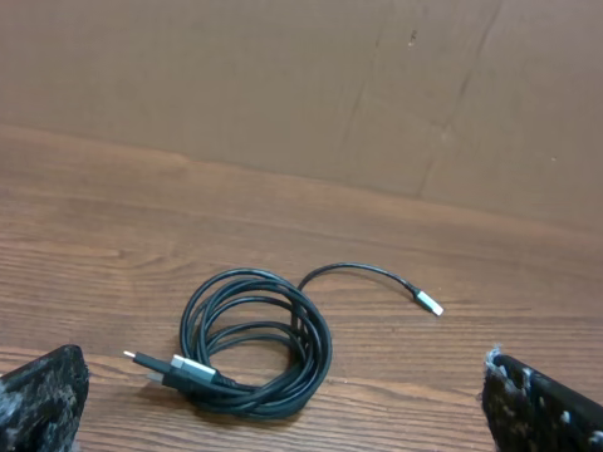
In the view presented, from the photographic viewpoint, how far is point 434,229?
573mm

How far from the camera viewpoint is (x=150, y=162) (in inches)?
21.36

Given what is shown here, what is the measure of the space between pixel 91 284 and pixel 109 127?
29.7cm

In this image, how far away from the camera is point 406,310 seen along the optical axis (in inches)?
15.78

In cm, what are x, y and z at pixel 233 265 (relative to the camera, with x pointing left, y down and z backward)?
(6.7, 3.8, -39.6)

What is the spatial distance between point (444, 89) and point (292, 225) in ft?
0.98

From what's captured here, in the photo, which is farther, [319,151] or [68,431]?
[319,151]

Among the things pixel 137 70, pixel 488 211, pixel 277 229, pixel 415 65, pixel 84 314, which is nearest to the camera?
pixel 84 314

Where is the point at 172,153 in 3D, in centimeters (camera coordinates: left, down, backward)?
(18.4, -10.3, -57.8)

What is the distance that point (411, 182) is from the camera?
0.65m

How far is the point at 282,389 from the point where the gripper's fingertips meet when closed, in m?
0.19

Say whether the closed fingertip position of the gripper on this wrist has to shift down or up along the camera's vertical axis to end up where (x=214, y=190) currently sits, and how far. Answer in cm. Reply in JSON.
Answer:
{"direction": "up", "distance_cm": 8.0}

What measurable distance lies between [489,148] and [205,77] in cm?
43.5

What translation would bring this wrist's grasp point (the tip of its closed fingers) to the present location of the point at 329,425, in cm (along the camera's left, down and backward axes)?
(-2.2, 10.0, -17.9)

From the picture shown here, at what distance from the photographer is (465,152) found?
0.63 metres

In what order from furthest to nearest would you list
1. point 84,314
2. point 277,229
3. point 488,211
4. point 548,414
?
point 488,211
point 277,229
point 84,314
point 548,414

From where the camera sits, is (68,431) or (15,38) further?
(15,38)

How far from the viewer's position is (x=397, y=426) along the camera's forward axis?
0.29 meters

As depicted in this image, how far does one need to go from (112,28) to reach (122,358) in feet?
1.33

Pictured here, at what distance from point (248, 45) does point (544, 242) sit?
1.704 feet

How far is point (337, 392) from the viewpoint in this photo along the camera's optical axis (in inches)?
11.77

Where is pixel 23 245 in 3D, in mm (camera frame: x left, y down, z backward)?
(245, 17, -350)

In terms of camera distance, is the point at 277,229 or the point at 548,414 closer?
the point at 548,414

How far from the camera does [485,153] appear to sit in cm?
63.9

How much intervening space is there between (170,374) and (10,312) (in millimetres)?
141

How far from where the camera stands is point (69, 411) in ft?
0.28

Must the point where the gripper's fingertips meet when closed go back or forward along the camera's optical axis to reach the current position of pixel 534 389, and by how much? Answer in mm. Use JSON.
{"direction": "back", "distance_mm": 17}
